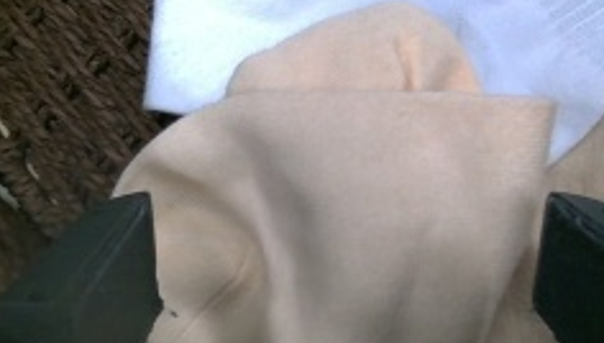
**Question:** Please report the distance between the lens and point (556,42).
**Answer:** 13.2 cm

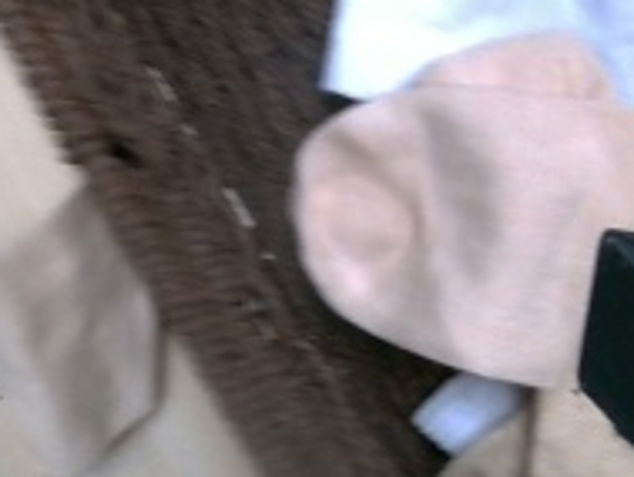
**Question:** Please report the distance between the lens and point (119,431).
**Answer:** 25.2 cm

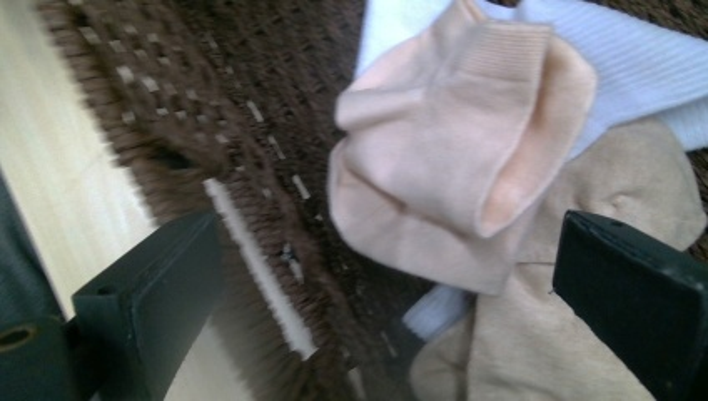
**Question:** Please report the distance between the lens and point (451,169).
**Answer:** 14.8 cm

